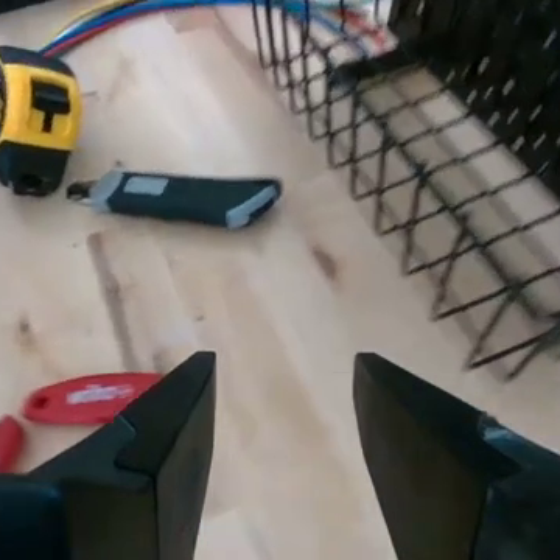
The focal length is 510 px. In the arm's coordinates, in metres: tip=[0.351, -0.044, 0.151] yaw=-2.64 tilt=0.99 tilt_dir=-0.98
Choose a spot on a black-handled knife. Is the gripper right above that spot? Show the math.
Black-handled knife: pixel (184, 196)
Going straight down, the gripper lands at: (306, 517)
Error right in the picture ≈ -0.065 m
Error up in the picture ≈ 0.189 m
Picture right, in the arm's axes = (cos(yaw), sin(yaw)) = (cos(-2.64), sin(-2.64)) = (-0.877, -0.481)
Picture up, in the arm's axes = (-sin(yaw), cos(yaw)) = (0.481, -0.877)
Move = error right × picture right + error up × picture up = -0.065 × (-0.877, -0.481) + 0.189 × (0.481, -0.877) = (0.148, -0.134) m
Goal = tip + move = (0.351, -0.044) + (0.148, -0.134) = (0.499, -0.178) m
Length of the move = √(0.148² + (-0.134)²) = 0.200 m
Lined up (within 0.02 m)? 0.200 ≥ 0.02, so no
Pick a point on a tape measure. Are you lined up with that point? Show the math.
Tape measure: pixel (33, 95)
Going straight down, the gripper lands at: (306, 517)
Error right in the picture ≈ -0.153 m
Error up in the picture ≈ 0.231 m
Picture right, in the arm's axes = (cos(yaw), sin(yaw)) = (cos(-2.64), sin(-2.64)) = (-0.877, -0.481)
Picture up, in the arm's axes = (-sin(yaw), cos(yaw)) = (0.481, -0.877)
Move = error right × picture right + error up × picture up = -0.153 × (-0.877, -0.481) + 0.231 × (0.481, -0.877) = (0.245, -0.129) m
Goal = tip + move = (0.351, -0.044) + (0.245, -0.129) = (0.596, -0.173) m
Length of the move = √(0.245² + (-0.129)²) = 0.277 m
Lined up (within 0.02 m)? 0.277 ≥ 0.02, so no
